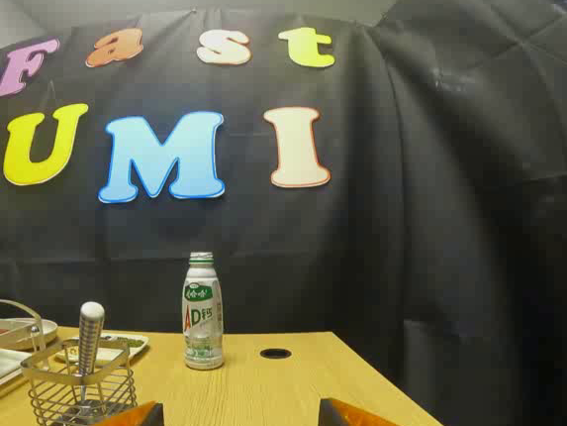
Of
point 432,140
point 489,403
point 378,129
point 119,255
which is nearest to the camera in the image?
point 489,403

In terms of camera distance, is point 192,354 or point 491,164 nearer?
point 192,354

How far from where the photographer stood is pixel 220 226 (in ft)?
2.67

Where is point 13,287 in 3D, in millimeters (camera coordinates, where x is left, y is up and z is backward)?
(756, -195, -657)

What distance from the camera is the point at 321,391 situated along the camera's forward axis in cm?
32.8

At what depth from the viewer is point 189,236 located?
0.80m

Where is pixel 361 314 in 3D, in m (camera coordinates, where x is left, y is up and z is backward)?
(-0.210, -0.293, -0.791)

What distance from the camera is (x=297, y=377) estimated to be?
1.247 feet

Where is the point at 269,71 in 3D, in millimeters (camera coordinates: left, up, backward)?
(30, 539, -976)

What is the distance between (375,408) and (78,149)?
99.0 cm

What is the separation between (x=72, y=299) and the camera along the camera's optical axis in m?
0.69

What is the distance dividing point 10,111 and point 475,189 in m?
1.43

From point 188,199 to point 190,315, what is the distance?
46.2 cm

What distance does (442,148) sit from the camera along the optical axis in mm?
782

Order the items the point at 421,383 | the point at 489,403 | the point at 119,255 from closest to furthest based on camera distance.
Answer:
the point at 489,403 < the point at 421,383 < the point at 119,255

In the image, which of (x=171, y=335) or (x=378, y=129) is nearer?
(x=171, y=335)

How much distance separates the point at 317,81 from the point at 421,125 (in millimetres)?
364

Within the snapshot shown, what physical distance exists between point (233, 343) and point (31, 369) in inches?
18.01

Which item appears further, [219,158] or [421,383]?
[219,158]

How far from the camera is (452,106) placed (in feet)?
2.47

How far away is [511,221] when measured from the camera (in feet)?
1.90

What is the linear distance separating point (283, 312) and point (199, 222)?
33.8 centimetres

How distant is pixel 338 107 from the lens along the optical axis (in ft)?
3.13
